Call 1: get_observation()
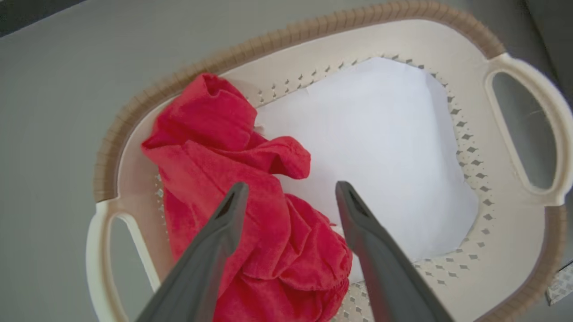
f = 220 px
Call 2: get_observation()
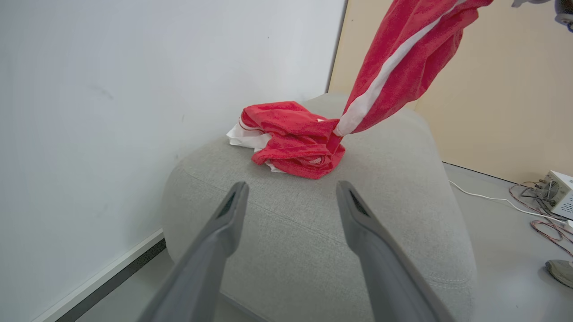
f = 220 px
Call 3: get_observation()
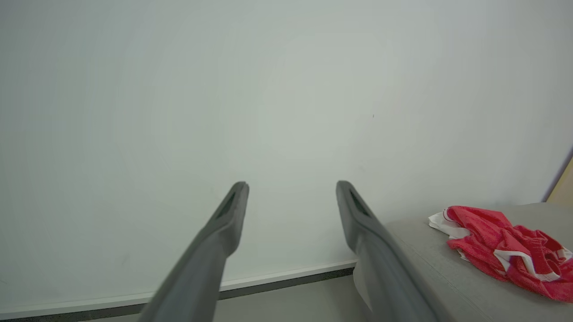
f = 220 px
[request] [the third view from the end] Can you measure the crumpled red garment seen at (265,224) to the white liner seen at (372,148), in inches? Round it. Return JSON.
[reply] {"estimate_in": 5}
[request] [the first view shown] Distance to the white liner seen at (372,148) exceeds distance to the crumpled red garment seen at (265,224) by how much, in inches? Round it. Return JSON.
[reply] {"estimate_in": 3}
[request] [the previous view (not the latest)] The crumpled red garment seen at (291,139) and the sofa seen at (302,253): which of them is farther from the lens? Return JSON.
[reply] {"estimate": "crumpled red garment"}
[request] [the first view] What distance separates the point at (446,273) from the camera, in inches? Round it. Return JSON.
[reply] {"estimate_in": 7}
